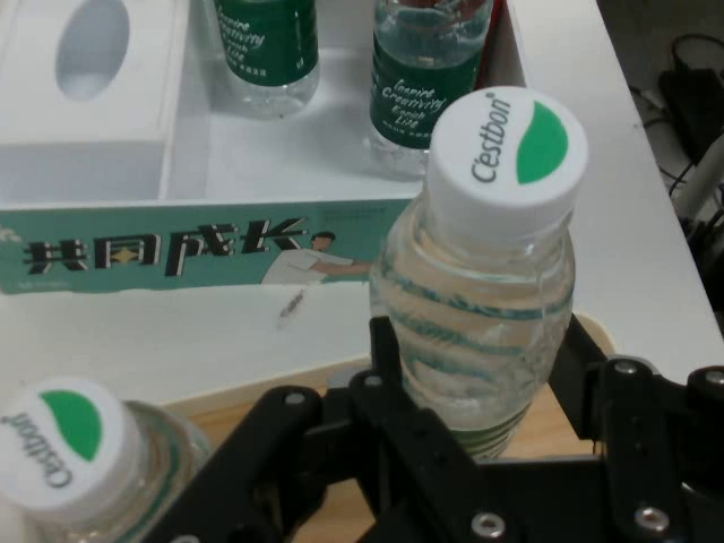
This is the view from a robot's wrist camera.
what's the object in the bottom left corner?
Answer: a clear bottle with a white cap
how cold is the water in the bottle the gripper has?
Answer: i can't tell the water's temperature from a photo.
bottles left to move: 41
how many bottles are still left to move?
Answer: 41 bottles
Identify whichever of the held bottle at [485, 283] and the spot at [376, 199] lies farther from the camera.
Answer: spot at [376, 199]
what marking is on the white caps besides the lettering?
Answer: a green leaf-like shape
